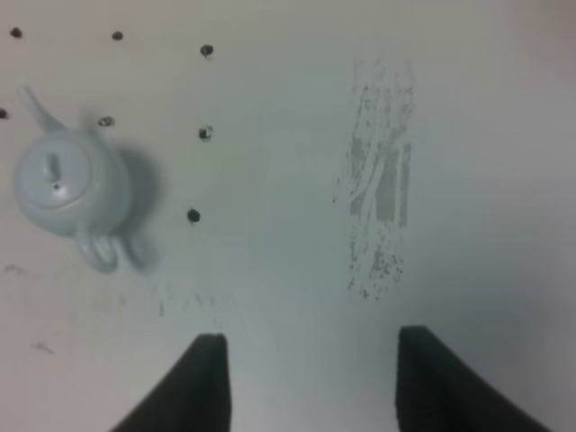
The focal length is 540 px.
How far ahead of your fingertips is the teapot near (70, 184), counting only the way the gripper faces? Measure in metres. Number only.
0.225

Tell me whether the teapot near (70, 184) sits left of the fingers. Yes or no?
Yes.

